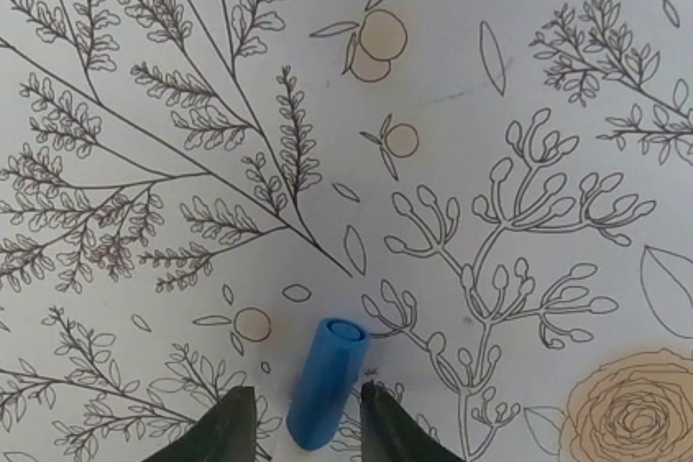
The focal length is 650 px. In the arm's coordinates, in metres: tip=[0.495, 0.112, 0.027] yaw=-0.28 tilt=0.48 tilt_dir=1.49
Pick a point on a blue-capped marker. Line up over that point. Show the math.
Blue-capped marker: pixel (332, 365)
Going straight down, the gripper lands at: (309, 386)
Error right in the image ≈ 0.005 m
Error up in the image ≈ 0.007 m
Image right, in the arm's axes = (cos(yaw), sin(yaw)) = (cos(-0.28), sin(-0.28)) = (0.961, -0.276)
Image up, in the arm's axes = (-sin(yaw), cos(yaw)) = (0.276, 0.961)
Move = error right × image right + error up × image up = 0.005 × (0.961, -0.276) + 0.007 × (0.276, 0.961) = (0.007, 0.005) m
Goal = tip + move = (0.495, 0.112) + (0.007, 0.005) = (0.502, 0.117) m
Length of the move = √(0.007² + 0.005²) = 0.009 m
Lined up before moving (within 0.02 m)? 0.009 < 0.02, so yes
